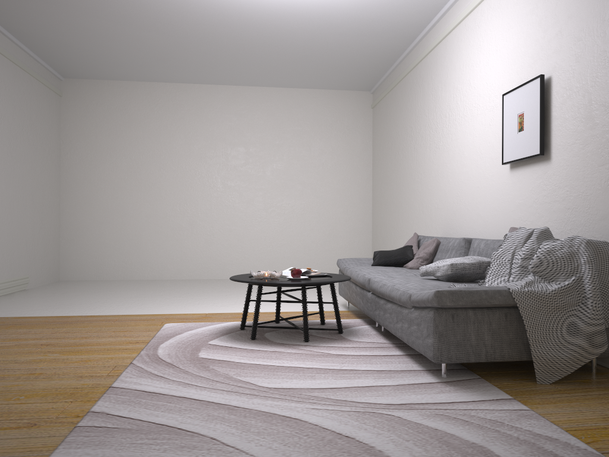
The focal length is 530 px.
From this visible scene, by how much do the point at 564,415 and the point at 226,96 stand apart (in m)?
7.60

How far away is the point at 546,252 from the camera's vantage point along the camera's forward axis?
2.98 metres

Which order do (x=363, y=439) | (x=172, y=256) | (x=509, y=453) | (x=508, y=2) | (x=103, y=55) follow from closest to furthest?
(x=509, y=453), (x=363, y=439), (x=508, y=2), (x=103, y=55), (x=172, y=256)

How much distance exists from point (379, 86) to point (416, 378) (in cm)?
660

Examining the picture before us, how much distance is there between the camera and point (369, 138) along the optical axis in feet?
29.8

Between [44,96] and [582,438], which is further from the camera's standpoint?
[44,96]

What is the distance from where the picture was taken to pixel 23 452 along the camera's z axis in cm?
190

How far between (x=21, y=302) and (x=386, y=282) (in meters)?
4.35

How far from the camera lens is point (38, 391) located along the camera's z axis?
2622 mm

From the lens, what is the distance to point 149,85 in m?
8.57

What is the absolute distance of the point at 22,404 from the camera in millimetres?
2425

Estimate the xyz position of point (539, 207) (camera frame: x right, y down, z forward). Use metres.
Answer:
(1.57, -0.16, 3.88)

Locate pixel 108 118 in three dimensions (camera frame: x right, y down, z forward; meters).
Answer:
(-3.49, -1.77, 8.47)

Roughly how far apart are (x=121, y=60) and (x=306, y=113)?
2995 mm

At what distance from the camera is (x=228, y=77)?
8.27 m

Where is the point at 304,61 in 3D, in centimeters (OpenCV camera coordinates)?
(-31, -238, 750)

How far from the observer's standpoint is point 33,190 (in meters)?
7.30

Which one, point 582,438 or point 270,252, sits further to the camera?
point 270,252

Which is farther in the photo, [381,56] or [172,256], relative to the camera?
[172,256]

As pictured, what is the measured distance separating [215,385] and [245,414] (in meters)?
0.47

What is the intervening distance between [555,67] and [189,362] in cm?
314

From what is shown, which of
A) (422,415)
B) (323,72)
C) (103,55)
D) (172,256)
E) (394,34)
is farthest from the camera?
(172,256)

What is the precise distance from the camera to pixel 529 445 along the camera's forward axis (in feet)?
6.41
